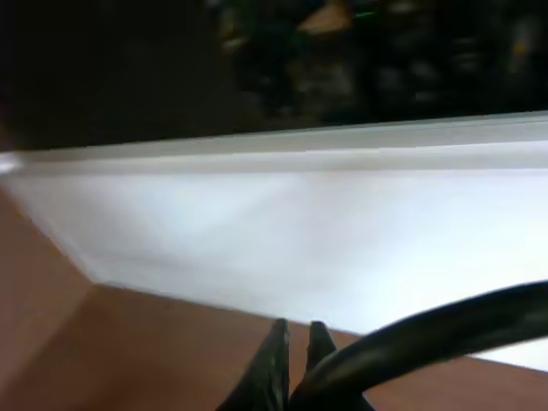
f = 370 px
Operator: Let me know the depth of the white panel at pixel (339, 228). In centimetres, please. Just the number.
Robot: 52.1
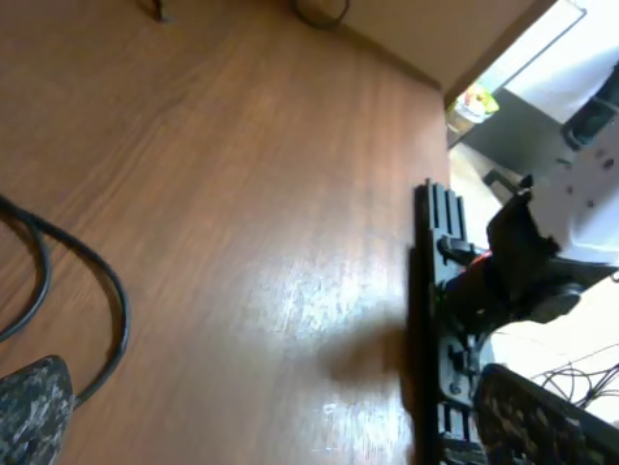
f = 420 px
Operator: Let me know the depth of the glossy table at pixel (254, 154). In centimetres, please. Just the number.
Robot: 47.1
